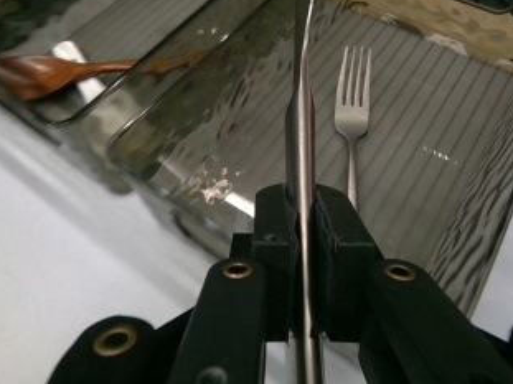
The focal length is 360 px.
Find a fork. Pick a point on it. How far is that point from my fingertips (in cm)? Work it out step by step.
Where the fingertips would meet: pixel (290, 213), depth: about 11.2 cm
Fork: pixel (353, 93), depth: about 26.2 cm
Forward = object depth - fingertip depth = 26.2 - 11.2 = 15.0 cm
Right of the fingertips: about 5.9 cm
Down from the fingertips: about -7.7 cm
Distance = sqrt(forward^2 + right^2 + down^2) = sqrt(15.0^2 + 5.9^2 + (-7.7)^2) = 17.9 cm
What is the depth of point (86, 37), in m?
0.299
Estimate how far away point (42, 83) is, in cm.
25.8
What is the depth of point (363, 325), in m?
0.075
